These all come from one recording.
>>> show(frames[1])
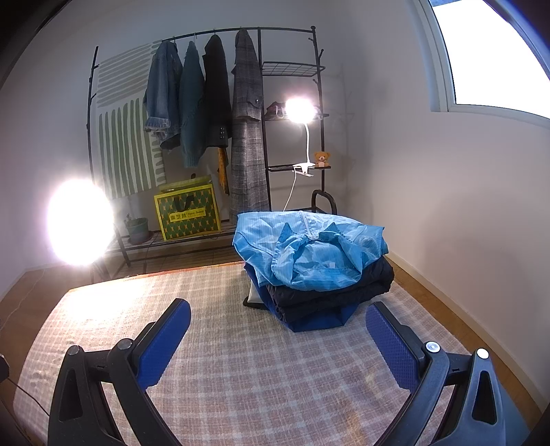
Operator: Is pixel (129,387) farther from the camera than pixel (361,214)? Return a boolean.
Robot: False
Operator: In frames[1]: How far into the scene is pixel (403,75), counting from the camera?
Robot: 764 mm
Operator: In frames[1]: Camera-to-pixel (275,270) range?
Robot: 394 mm
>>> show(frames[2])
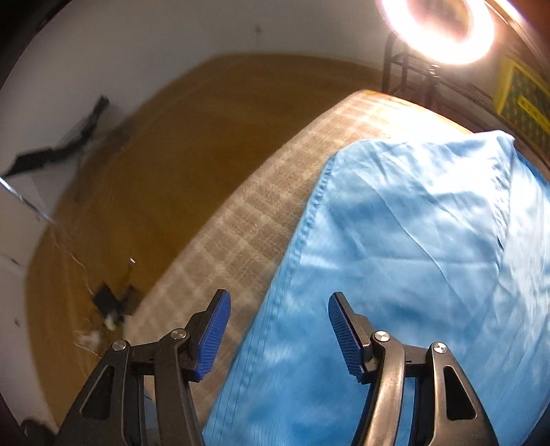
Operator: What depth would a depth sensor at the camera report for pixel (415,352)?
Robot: 61 mm
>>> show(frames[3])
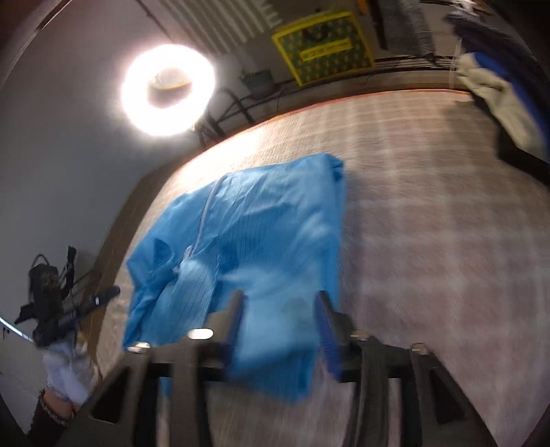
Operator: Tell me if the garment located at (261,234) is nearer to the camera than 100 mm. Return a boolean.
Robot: False
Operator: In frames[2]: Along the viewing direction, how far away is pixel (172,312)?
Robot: 222 mm
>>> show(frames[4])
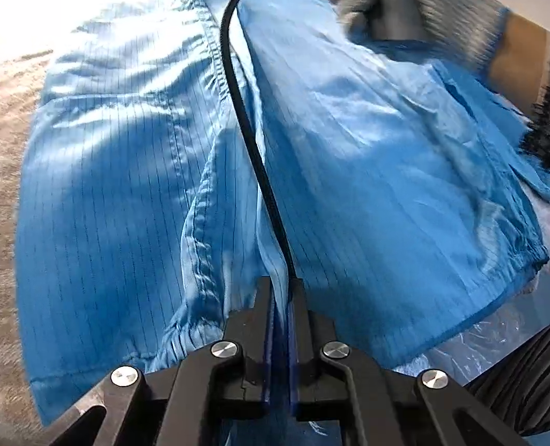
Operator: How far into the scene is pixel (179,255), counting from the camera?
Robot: 142 mm
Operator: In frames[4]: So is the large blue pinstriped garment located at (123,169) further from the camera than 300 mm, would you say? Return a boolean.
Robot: False
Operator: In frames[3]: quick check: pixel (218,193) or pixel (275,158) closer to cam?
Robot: Pixel (218,193)
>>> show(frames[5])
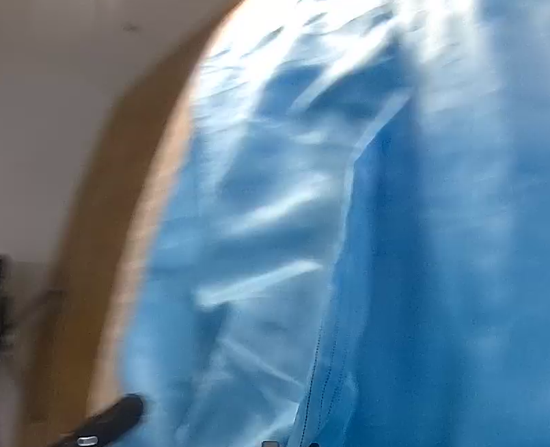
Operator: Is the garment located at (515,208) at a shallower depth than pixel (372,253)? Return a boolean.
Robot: True
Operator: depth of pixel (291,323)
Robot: 224 mm
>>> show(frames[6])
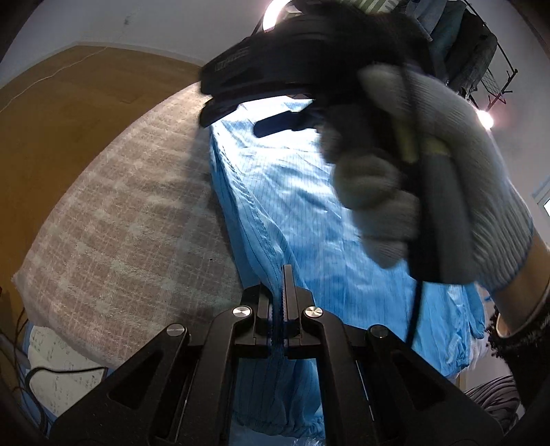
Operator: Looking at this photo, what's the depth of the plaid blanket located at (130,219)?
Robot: 169 mm
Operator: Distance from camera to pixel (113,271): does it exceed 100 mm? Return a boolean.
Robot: True
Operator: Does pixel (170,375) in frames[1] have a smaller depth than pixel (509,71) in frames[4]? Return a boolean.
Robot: False
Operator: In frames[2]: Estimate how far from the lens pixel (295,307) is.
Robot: 180 mm
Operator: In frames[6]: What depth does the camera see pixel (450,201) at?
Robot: 62 mm
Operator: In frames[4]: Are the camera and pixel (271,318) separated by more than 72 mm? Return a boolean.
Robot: True
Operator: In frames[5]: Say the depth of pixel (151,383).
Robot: 306 mm
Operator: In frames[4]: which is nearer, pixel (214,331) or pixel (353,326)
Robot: Pixel (214,331)
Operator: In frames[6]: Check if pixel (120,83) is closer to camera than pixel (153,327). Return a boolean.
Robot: False
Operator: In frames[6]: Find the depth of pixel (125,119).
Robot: 617 mm
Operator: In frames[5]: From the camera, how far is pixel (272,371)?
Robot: 215 mm
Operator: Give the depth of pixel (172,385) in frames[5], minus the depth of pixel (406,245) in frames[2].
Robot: 107 mm
